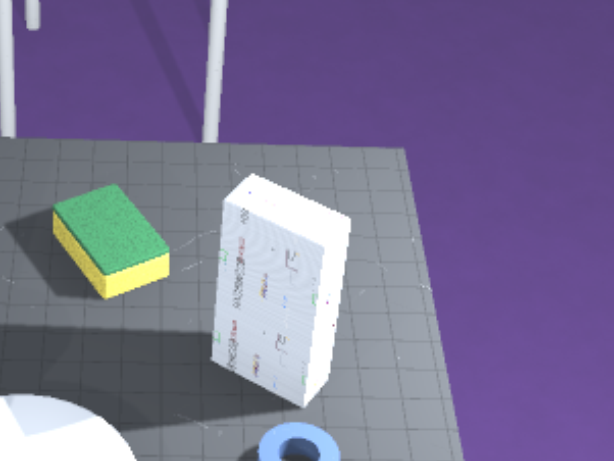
How much more distant than the sponge at (x=111, y=241) is the spot at (x=462, y=235)?
[A] 0.32 m [B] 1.49 m [C] 3.22 m [D] 0.69 m
B
The spot at (x=109, y=227) is less than 3 m from camera, true?
[A] No [B] Yes
B
distance the spot at (x=92, y=202) and the sponge at (x=111, y=241)
[A] 0.05 m [B] 0.03 m
A
What is the depth value of the spot at (x=92, y=202)?
[A] 2.70 m [B] 0.72 m [C] 1.39 m [D] 0.37 m
C
What's the distance from my viewpoint to the spot at (x=139, y=282)?
[A] 0.63 m [B] 2.92 m [C] 1.36 m
C
Is the spot at (x=241, y=149) or the spot at (x=290, y=396) the nearer one?
[A] the spot at (x=241, y=149) [B] the spot at (x=290, y=396)
B
